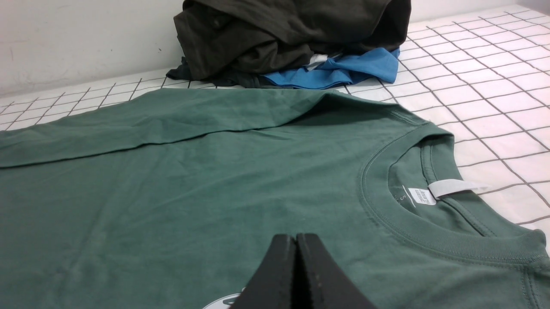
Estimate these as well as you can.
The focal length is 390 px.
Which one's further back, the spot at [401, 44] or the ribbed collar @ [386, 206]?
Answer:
the spot at [401, 44]
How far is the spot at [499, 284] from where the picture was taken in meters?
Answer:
0.260 m
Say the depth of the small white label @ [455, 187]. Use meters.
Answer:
0.334 m
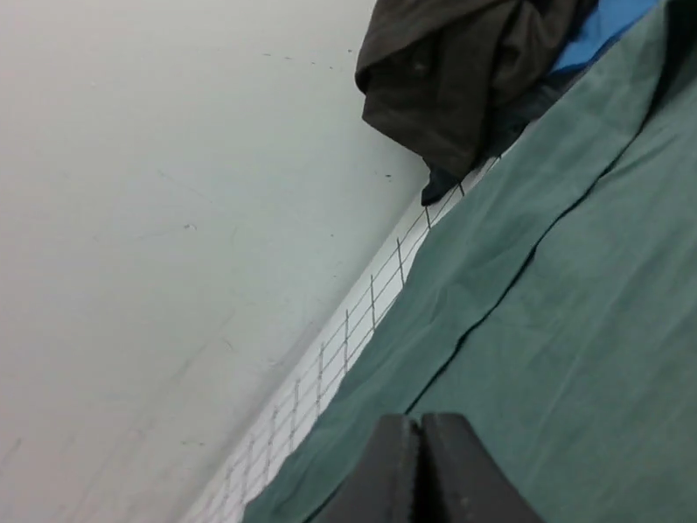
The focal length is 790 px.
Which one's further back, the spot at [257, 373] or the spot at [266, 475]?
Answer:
the spot at [257, 373]
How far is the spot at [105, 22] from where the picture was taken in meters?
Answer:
0.738 m
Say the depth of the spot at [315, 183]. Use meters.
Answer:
0.817 m
